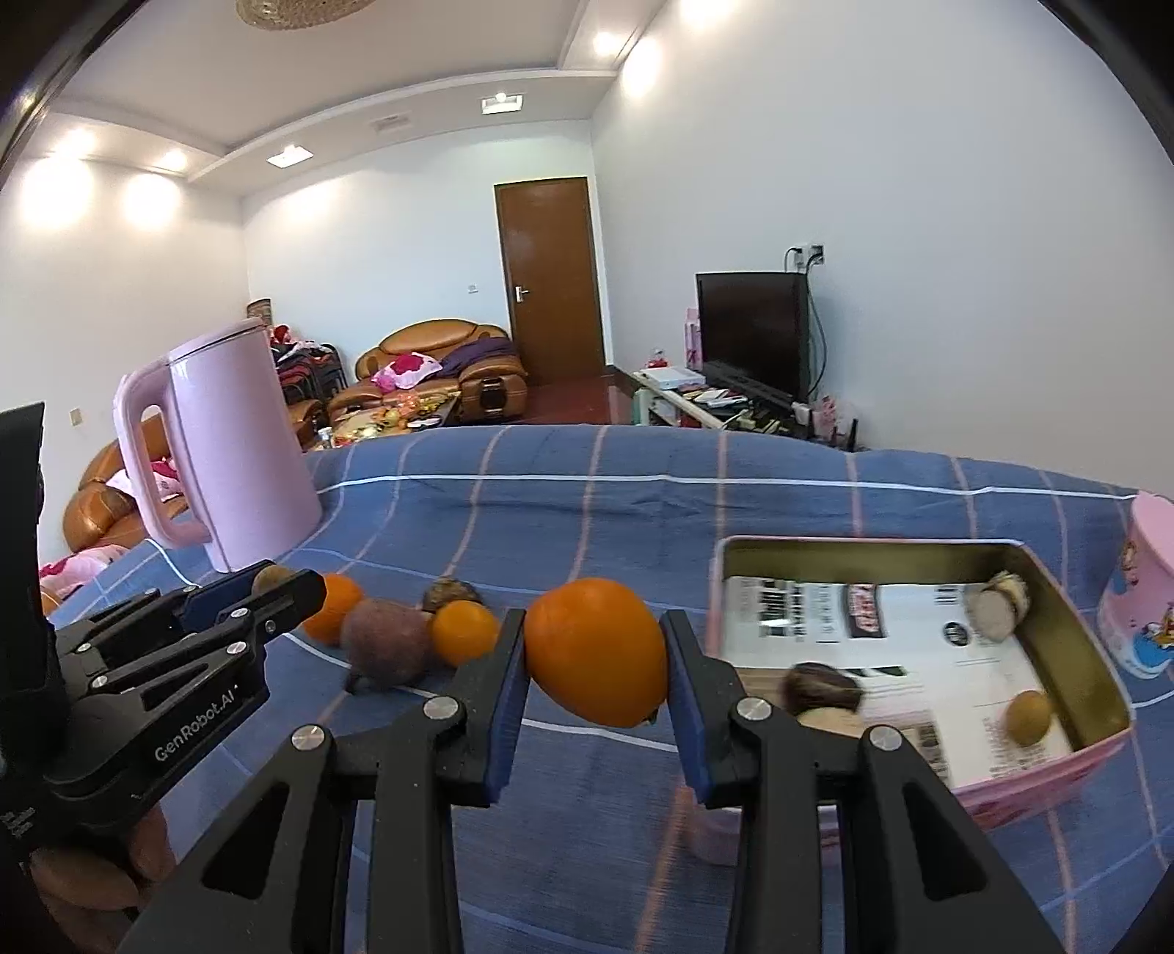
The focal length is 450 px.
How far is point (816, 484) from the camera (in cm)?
26.5
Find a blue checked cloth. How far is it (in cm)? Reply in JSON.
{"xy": [580, 859], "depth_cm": 12.7}
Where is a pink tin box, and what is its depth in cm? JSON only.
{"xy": [947, 564], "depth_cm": 20.4}
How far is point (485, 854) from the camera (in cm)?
12.9
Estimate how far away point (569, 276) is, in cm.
390.7
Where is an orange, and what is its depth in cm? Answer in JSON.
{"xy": [596, 654], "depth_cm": 9.8}
